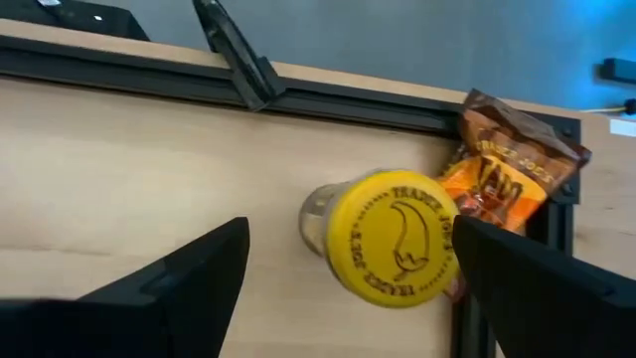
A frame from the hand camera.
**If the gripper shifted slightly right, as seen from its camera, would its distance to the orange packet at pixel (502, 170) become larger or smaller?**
smaller

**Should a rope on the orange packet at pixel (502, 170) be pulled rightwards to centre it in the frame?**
no

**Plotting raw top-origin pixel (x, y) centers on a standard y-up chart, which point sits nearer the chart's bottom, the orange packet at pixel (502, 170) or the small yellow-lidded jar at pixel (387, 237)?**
the orange packet

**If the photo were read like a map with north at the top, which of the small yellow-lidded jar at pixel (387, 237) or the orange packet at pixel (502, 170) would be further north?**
the orange packet

